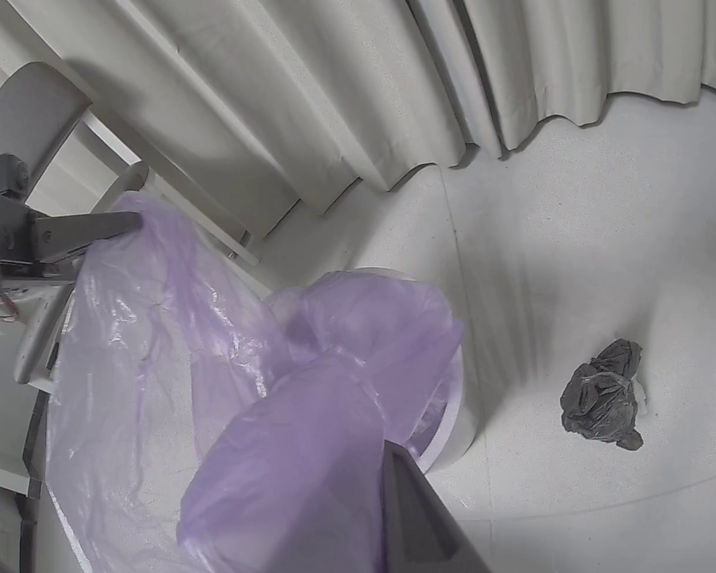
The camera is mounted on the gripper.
- Need depth of pixel (566, 502) from the camera. Give it in cm. Round it.
- 28 cm.
- From this vantage point, how far off is pixel (368, 103), in cm? Round it.
- 58 cm.
- Say how far pixel (344, 180) is from pixel (368, 103). Give it in cm. Round it.
- 26 cm.
- Distance to pixel (382, 50) exceeds distance to pixel (613, 336) by how much, in cm? Round it.
- 14 cm.
